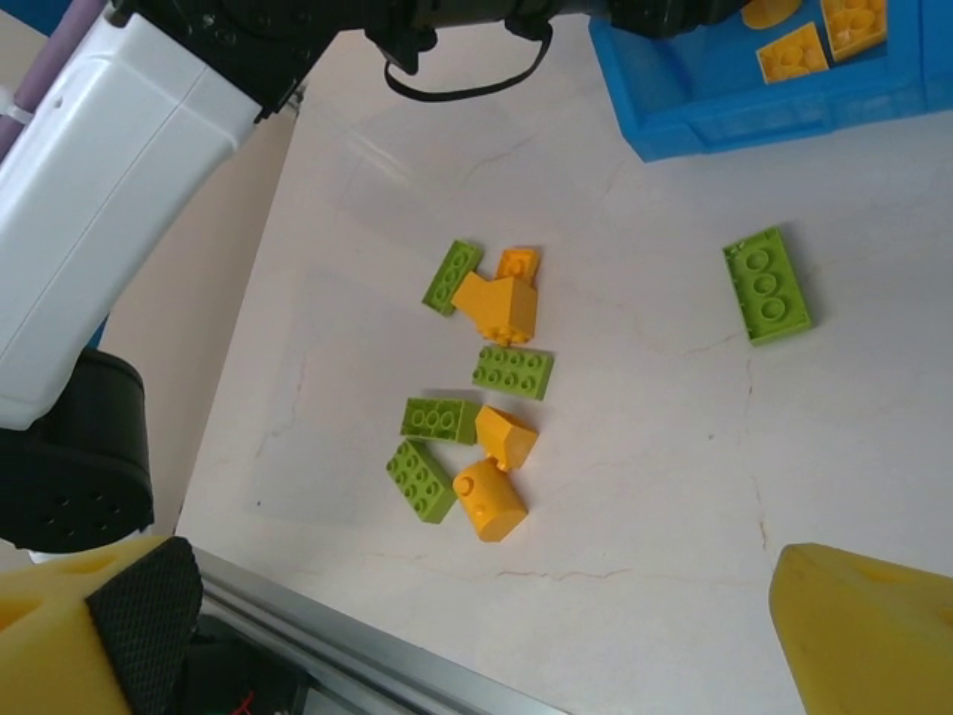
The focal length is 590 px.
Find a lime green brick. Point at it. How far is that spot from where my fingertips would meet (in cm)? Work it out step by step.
Where the fingertips would meet: at (482, 566), depth ~ 9.4 cm
Lime green brick: at (444, 420), depth ~ 44.4 cm
Ahead = object depth - fingertip depth = 44.4 - 9.4 = 35.0 cm
Right of the fingertips ~ -2.3 cm
Down from the fingertips ~ 1.4 cm
Straight-line distance = sqrt(ahead**2 + right**2 + down**2) = sqrt(35.0**2 + (-2.3)**2 + 1.4**2) = 35.1 cm
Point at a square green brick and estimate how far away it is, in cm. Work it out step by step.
Position in the image: (419, 475)
Edges: (399, 447), (446, 514)
Apparent size = sqrt((446 - 399)**2 + (514 - 447)**2) = 82 px
Real size ~ 6.5 cm
Depth = focal length * real size / apparent size = 590 * 6.5 / 82 = 46.8 cm
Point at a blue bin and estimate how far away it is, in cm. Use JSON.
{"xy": [709, 73], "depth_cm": 39.8}
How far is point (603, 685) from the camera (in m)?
0.327
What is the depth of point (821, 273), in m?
0.316
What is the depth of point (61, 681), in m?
0.066
